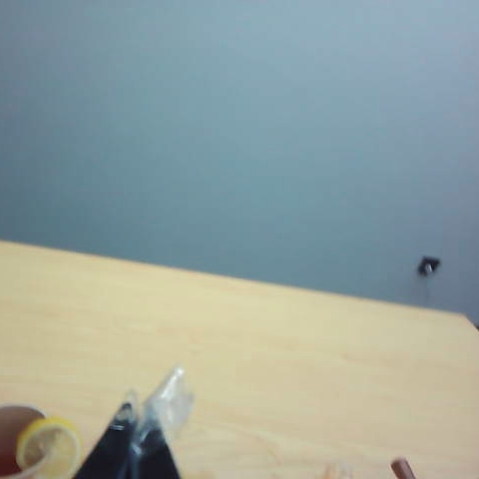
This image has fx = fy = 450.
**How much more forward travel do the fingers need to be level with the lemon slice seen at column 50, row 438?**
7.2in

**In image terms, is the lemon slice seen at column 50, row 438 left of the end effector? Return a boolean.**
true

